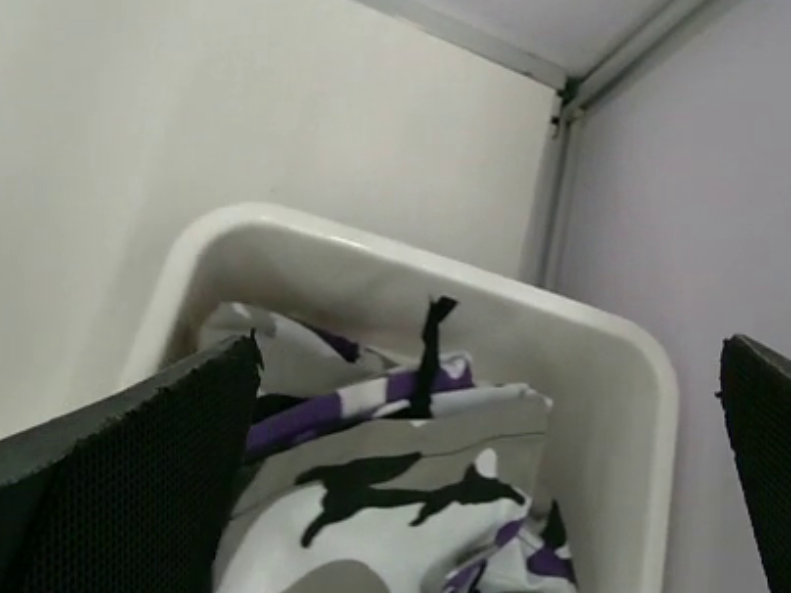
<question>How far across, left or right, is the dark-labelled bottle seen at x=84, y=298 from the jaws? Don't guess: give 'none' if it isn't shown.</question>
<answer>none</answer>
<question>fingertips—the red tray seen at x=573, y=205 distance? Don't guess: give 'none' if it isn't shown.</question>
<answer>none</answer>
